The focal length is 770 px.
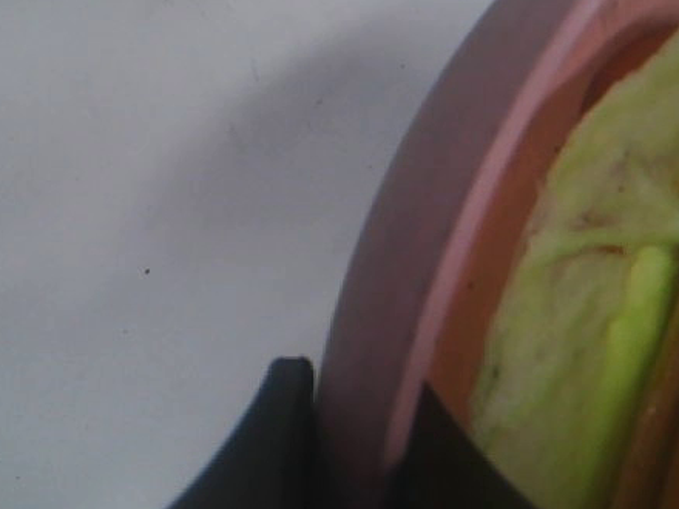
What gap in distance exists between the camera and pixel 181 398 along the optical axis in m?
0.30

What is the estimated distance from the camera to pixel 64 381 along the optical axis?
0.27 m

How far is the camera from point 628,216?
0.13m

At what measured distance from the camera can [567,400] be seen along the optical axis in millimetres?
128

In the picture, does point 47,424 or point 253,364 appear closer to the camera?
point 47,424

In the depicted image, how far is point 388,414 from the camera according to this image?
0.290ft

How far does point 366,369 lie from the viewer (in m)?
0.09

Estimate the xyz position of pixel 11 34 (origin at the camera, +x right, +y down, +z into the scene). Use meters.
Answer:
(-0.098, -0.066, 0.229)

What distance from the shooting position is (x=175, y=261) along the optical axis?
0.921 ft

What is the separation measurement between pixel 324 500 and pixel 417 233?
35mm

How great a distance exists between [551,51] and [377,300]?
3.5cm

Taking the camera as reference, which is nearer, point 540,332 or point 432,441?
point 432,441

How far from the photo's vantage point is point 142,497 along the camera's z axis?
0.30 meters

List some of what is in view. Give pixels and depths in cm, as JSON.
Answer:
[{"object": "sandwich", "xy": [597, 366], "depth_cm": 12.7}]

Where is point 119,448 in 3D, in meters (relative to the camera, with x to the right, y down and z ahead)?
(-0.080, 0.070, 0.286)

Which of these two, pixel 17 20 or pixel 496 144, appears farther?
pixel 17 20

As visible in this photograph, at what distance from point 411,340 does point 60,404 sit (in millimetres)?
213

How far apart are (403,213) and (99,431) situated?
0.22m
